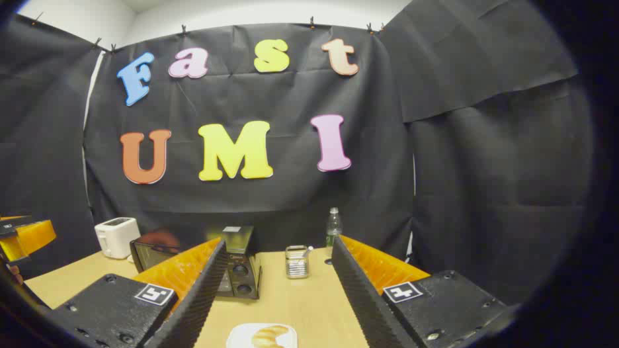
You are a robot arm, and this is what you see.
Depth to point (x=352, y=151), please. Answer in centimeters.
Maybe 102.4 centimeters.
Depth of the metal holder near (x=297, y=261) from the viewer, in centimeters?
About 65.2 centimeters from the camera.
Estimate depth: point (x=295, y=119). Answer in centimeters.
100.4 centimeters, roughly.
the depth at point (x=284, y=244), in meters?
The camera is 0.967 meters from point (x=284, y=244).
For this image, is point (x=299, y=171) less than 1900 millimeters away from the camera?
yes
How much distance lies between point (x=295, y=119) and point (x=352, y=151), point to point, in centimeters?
Approximately 33.7 centimeters.
